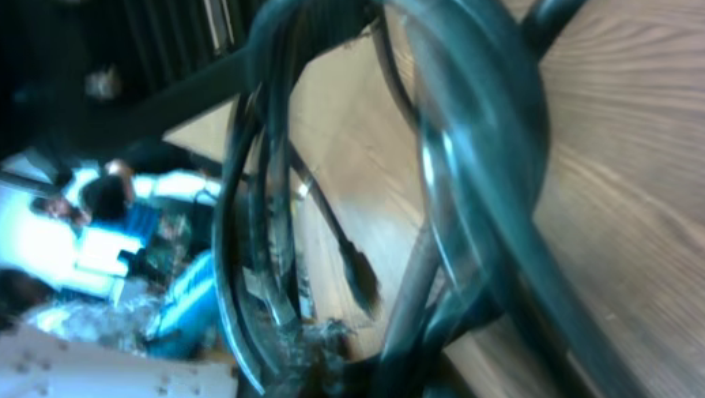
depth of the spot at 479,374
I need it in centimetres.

38.7

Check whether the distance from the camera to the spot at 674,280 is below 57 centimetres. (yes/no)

Yes

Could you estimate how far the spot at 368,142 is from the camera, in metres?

0.783

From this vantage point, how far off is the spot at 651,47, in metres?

0.344

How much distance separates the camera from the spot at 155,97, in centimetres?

10.5

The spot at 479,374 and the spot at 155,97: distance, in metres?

0.370

